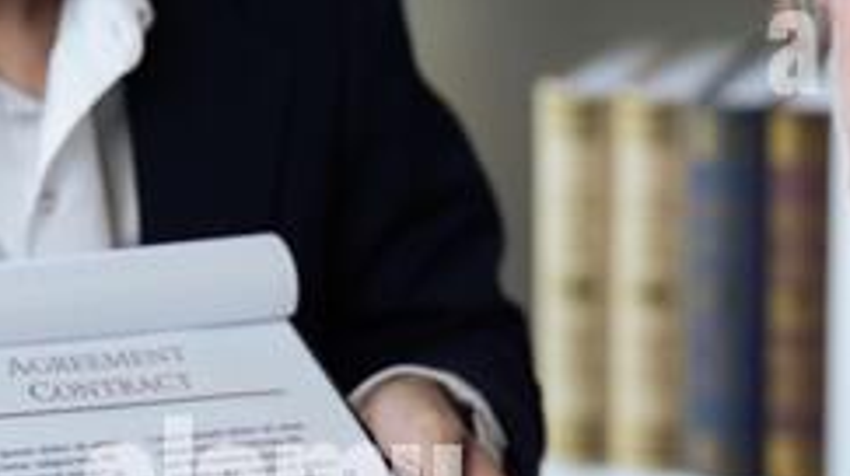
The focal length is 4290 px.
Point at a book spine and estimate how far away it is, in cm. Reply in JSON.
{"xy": [571, 267], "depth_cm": 285.6}
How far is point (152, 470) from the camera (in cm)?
173.4
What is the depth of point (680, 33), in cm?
296.5
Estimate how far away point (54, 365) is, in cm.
175.9
